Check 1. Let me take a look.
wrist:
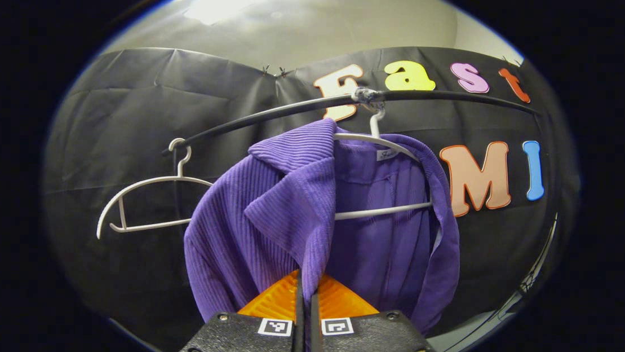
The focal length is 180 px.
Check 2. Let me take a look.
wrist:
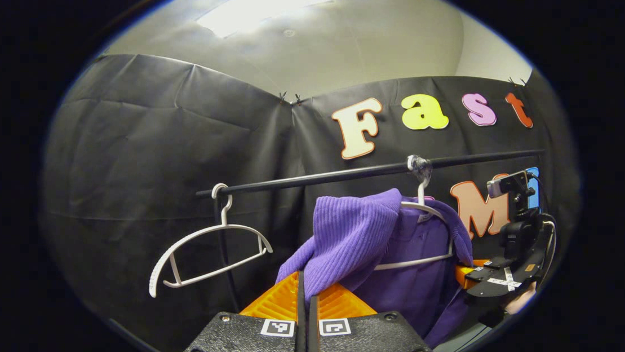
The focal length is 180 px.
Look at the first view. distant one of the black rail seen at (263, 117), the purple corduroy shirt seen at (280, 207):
The black rail.
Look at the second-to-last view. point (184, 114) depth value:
48.8 cm.
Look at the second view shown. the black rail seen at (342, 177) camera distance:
28.2 cm.
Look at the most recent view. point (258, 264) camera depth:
56.7 cm.
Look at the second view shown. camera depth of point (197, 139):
50.3 cm.
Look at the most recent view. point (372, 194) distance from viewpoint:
77.7 cm.
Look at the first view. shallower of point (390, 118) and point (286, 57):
Point (390, 118).
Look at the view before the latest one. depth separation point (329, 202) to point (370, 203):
9.2 cm.
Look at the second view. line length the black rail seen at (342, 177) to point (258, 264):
52.2 cm.
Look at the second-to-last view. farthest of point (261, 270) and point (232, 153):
Point (232, 153).
